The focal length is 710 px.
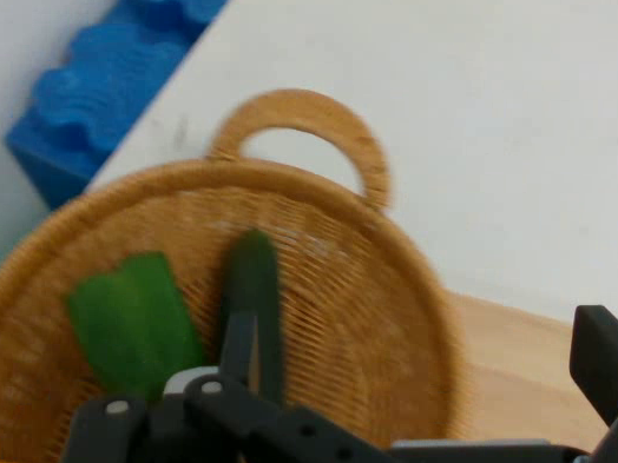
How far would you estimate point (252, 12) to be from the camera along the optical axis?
0.592 metres

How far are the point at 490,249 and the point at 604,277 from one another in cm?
8.0

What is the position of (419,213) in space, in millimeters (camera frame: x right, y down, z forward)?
(79, -13, 513)

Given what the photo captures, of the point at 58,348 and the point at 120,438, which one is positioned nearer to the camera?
the point at 120,438

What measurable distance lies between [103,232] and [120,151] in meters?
0.128

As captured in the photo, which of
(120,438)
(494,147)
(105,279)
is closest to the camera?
(120,438)

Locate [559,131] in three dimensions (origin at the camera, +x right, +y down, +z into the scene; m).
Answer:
(0.192, -0.077, 0.558)

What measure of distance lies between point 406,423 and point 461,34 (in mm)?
345

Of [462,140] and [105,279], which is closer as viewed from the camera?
[105,279]

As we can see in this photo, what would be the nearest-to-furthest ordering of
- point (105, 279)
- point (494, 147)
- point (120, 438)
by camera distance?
point (120, 438), point (105, 279), point (494, 147)

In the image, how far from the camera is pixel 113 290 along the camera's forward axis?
386 mm

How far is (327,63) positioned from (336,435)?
0.491m

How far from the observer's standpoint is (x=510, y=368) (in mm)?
446

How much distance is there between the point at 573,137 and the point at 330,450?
502 millimetres

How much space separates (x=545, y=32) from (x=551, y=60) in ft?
0.100

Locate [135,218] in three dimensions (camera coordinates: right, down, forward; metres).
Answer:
(-0.099, -0.007, 0.407)

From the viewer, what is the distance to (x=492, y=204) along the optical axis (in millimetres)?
516

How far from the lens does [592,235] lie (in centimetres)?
51.5

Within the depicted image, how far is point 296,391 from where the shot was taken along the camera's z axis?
41.9 cm

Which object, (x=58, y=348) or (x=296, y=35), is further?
(x=296, y=35)

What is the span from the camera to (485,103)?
566 mm

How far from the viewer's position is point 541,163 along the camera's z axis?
541 mm

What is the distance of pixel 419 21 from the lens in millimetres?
602
